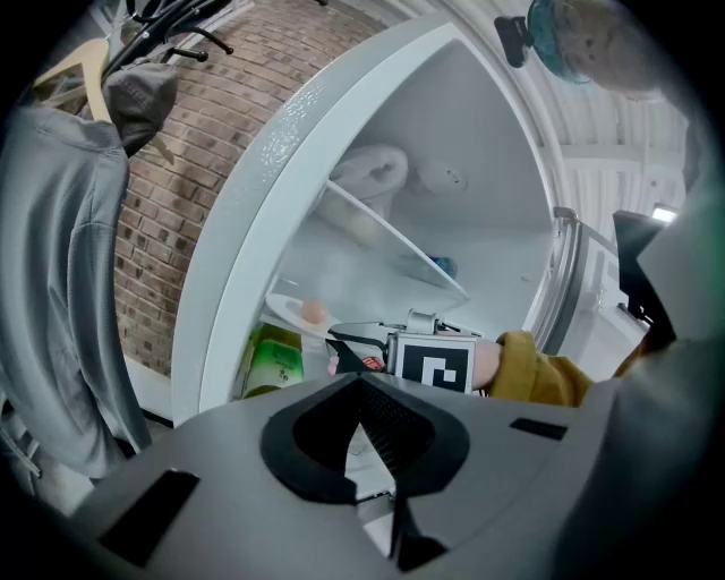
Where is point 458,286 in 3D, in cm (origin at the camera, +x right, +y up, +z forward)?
(21.2, 0.9, 34.4)

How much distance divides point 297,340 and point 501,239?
1.788 feet

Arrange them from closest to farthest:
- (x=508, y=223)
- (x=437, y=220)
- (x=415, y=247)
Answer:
(x=415, y=247) < (x=508, y=223) < (x=437, y=220)

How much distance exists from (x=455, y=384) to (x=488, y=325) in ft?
1.07

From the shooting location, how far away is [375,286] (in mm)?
595

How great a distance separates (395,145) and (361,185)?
0.380 ft

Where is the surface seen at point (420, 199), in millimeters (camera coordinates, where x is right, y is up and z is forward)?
(176, 267, 454)

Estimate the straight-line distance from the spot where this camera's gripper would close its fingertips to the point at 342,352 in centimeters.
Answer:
10.4

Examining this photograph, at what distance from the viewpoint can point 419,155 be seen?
0.30 metres

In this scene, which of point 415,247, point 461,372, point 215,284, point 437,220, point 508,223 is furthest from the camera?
point 437,220

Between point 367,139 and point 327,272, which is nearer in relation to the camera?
point 367,139

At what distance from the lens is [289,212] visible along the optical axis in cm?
7.1

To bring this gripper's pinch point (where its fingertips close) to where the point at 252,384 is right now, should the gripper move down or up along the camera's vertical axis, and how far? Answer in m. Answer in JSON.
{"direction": "down", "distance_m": 0.073}

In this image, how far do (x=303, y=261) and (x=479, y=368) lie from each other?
0.47m

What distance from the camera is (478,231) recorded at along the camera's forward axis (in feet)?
1.37

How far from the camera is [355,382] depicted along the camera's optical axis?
9.6cm

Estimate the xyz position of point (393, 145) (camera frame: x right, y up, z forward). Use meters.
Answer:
(0.068, 0.304, 0.292)

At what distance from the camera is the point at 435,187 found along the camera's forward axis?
1.187 feet

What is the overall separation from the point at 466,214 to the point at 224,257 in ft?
1.73

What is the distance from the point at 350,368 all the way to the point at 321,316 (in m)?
0.10

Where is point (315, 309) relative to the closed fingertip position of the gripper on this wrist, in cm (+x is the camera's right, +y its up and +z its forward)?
(-8.0, 2.3, 15.2)

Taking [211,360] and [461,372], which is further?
[461,372]

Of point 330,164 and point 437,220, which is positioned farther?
point 437,220

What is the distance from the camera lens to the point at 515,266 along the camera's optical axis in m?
0.31

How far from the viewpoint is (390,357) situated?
0.432 ft

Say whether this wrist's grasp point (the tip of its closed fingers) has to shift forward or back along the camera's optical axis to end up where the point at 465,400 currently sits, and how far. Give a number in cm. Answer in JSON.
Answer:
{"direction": "back", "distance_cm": 4.3}

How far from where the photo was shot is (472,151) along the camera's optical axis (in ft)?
0.73
